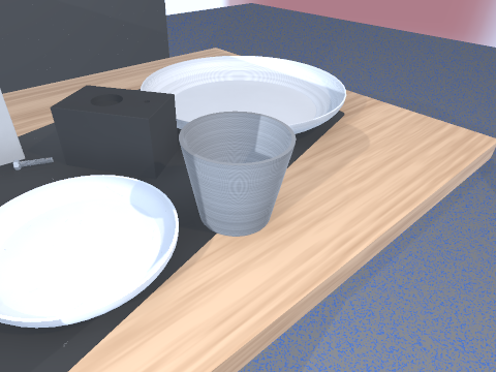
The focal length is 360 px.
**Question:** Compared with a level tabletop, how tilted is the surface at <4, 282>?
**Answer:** 0°

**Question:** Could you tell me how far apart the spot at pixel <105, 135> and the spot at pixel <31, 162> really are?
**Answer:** 9.7 cm

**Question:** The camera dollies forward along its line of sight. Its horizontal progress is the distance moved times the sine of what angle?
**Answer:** 55°

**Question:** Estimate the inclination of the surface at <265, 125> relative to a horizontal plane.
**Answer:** 80°

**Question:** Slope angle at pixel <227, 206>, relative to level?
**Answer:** 80°

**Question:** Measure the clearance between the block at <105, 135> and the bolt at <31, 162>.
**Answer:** 1.5 cm

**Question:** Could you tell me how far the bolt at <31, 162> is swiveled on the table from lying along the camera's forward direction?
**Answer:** 68°

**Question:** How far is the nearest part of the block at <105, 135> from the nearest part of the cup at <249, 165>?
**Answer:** 5.1 cm

